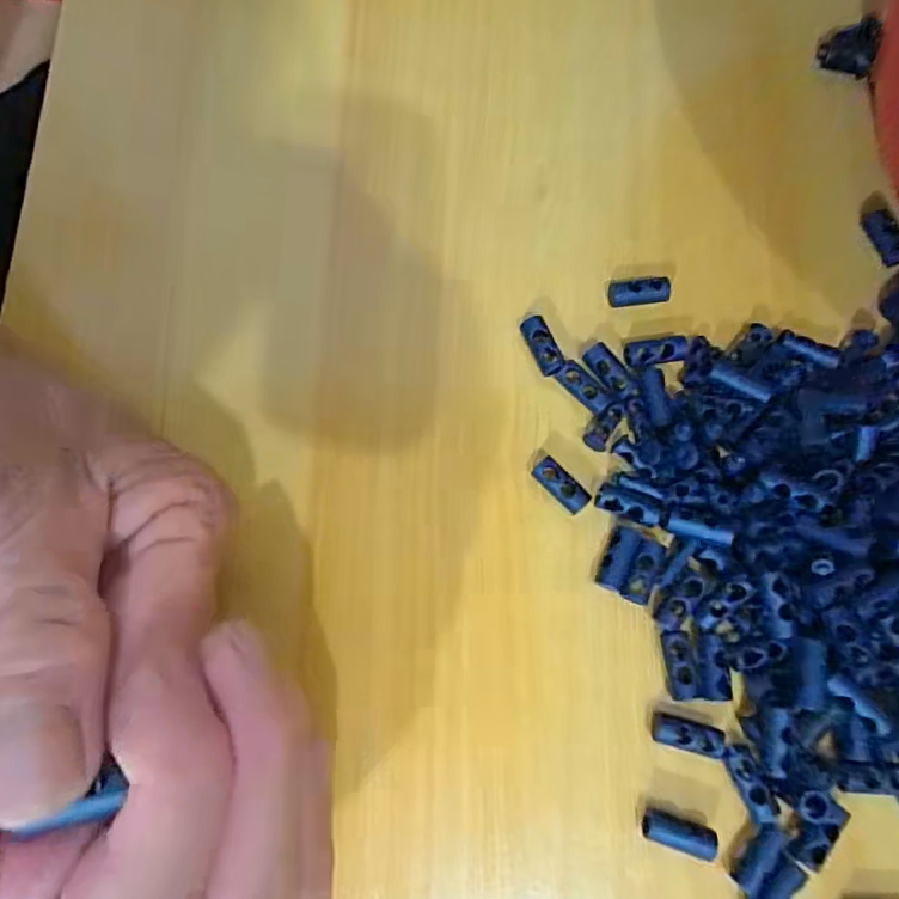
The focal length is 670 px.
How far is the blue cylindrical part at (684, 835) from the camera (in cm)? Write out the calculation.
Endpoints: (641, 820), (718, 848)
Actual size ≈ 2.2 cm
Apparent size = √((718 - 641)² + (848 - 820)²) = 82 px
Distance from the camera = focal length × actual size / apparent size = 670 × 2.2 / 82 = 18.0 cm
